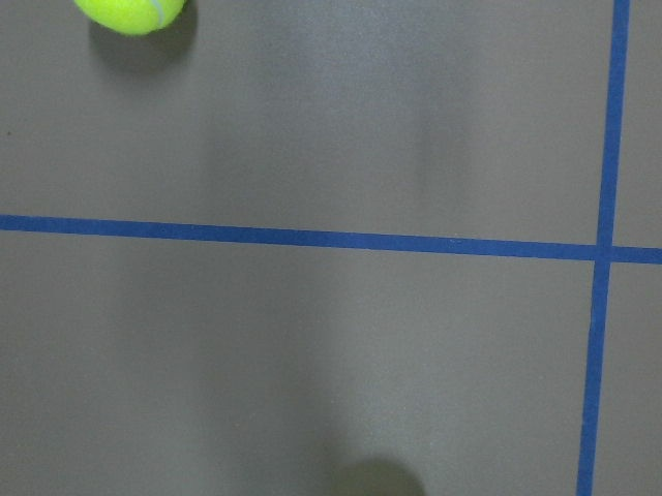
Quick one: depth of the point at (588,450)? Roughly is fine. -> 31 cm
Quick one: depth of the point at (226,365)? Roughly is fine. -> 31 cm
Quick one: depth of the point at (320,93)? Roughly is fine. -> 30 cm
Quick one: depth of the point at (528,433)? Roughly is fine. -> 31 cm
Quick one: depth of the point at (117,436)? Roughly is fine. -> 32 cm
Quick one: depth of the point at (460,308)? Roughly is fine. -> 31 cm
